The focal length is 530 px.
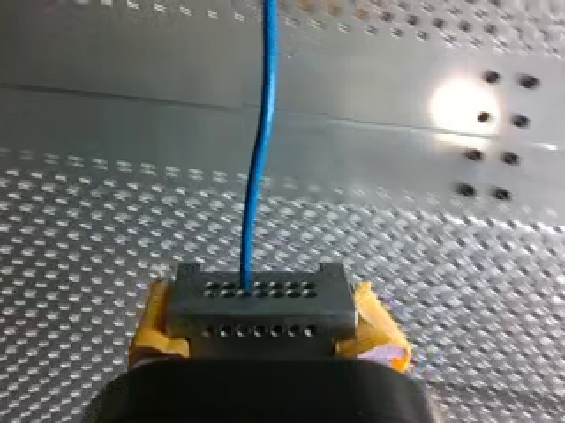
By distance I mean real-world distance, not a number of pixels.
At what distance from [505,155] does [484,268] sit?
10.0 cm

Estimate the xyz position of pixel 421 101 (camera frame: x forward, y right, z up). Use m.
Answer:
(0.433, 0.110, 0.087)

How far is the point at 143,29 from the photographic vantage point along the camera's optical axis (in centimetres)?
40.7

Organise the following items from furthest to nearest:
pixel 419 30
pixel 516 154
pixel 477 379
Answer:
1. pixel 477 379
2. pixel 516 154
3. pixel 419 30

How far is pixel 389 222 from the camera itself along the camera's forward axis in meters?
0.461

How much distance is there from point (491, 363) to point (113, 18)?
0.444 metres

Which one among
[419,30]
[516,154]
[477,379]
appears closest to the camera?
[419,30]

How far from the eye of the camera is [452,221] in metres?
0.463

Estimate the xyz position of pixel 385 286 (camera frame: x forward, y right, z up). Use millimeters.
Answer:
(477, 92, -67)

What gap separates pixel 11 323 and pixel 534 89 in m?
0.489

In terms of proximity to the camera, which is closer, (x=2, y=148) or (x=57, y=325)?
(x=2, y=148)

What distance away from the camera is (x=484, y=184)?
1.491 feet

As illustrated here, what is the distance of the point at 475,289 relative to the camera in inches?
18.96

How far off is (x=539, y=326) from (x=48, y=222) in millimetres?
445

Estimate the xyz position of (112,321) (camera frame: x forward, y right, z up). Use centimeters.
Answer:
(47.7, -15.6, -10.1)

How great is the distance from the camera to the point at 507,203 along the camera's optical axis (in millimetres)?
460

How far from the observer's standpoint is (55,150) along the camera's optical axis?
1.413 ft

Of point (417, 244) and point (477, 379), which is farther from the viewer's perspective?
point (477, 379)

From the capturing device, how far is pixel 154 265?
0.463 m

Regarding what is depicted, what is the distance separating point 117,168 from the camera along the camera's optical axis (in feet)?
1.434

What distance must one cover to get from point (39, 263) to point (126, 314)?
0.088m

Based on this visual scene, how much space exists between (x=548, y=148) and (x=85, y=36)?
0.379 meters

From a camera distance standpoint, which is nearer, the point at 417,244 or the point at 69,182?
the point at 69,182
